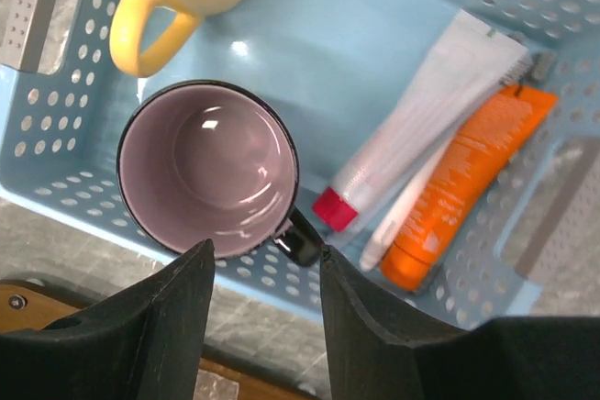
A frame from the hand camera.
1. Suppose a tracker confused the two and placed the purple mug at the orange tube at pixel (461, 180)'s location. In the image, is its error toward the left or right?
right
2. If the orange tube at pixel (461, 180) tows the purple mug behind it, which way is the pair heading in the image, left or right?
right
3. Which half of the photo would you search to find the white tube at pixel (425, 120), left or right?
right
